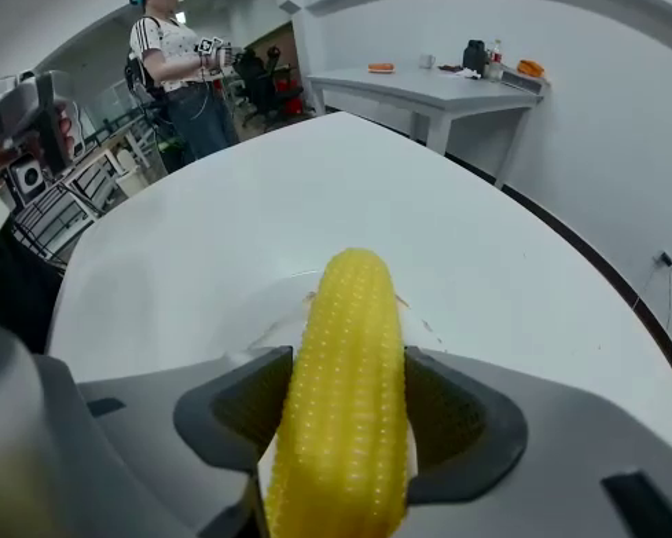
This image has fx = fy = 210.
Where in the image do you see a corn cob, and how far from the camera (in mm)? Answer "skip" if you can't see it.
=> (348, 361), 89 millimeters
